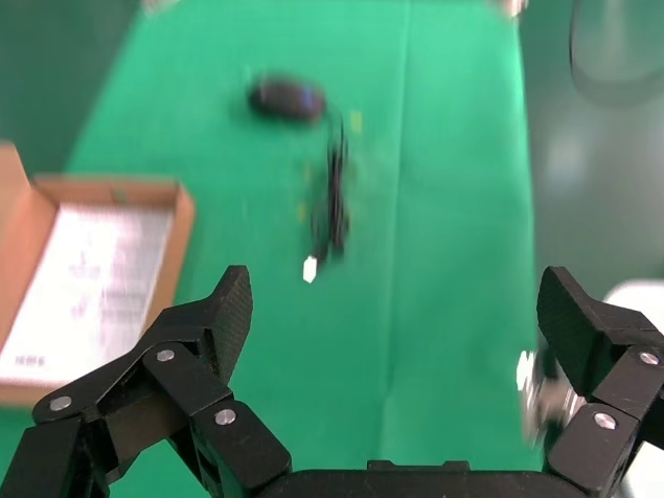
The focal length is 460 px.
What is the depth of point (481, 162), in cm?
49.6
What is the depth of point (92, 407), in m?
0.092
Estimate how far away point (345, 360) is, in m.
0.430
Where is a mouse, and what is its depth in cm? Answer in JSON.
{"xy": [285, 97], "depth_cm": 51.3}
